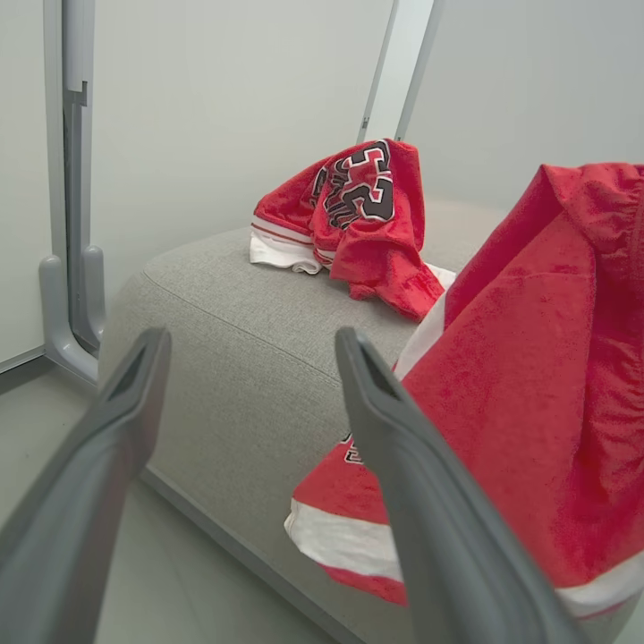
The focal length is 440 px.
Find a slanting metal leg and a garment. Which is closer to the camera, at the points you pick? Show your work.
Slanting metal leg: at (67, 354), depth ~ 75.3 cm
Garment: at (337, 220), depth ~ 47.4 cm
Comparison: 47.4 < 75.3
Closer to the camera: garment
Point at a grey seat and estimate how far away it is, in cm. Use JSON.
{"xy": [254, 421], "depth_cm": 39.3}
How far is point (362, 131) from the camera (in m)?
1.49
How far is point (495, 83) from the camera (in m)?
1.23
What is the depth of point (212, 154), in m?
0.91
